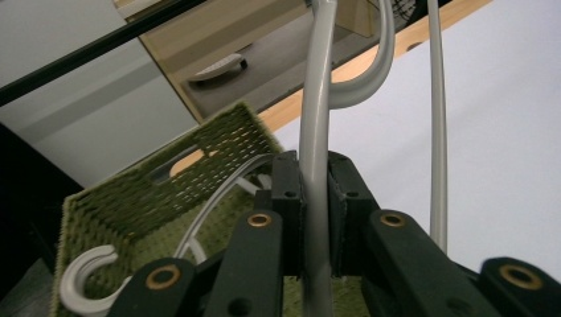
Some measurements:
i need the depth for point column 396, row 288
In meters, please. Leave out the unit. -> 0.057
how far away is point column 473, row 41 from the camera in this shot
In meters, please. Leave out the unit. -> 0.498
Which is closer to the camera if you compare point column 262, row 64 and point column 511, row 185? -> point column 511, row 185
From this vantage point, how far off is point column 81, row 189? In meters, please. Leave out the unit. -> 1.201
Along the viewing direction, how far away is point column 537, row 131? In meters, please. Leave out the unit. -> 0.351
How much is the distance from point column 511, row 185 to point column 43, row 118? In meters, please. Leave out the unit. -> 1.528
